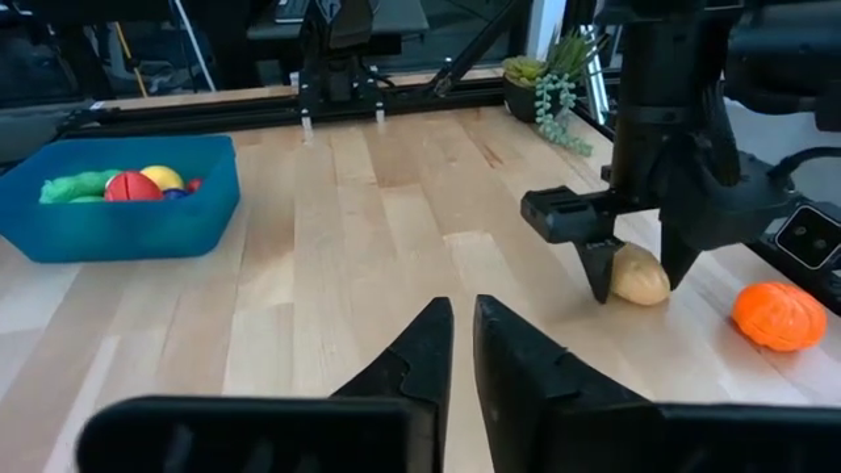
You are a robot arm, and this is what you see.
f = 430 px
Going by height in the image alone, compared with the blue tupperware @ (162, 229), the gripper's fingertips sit lower.
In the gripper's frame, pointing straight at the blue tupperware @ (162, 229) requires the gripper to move down.
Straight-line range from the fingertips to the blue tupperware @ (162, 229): 35 centimeters.
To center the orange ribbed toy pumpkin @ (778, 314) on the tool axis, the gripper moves 24 centimeters right and 9 centimeters down.
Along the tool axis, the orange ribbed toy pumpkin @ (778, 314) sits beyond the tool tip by 16 centimeters.
